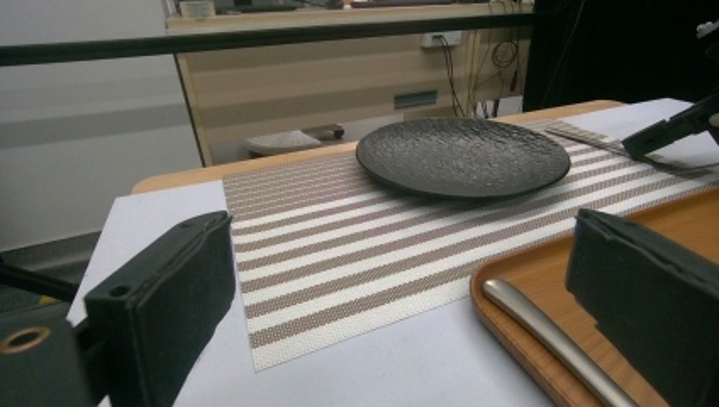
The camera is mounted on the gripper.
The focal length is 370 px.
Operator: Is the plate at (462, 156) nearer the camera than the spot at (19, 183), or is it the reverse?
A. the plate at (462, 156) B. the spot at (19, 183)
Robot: A.
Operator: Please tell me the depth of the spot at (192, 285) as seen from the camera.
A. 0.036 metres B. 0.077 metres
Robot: B.
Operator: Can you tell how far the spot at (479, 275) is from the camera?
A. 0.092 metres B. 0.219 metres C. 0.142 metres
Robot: B.
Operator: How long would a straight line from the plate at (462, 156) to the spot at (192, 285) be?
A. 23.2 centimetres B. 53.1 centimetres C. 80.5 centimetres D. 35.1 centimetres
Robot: D.
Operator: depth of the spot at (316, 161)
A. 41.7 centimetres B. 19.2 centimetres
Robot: A.
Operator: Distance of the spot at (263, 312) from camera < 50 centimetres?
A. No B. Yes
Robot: B.
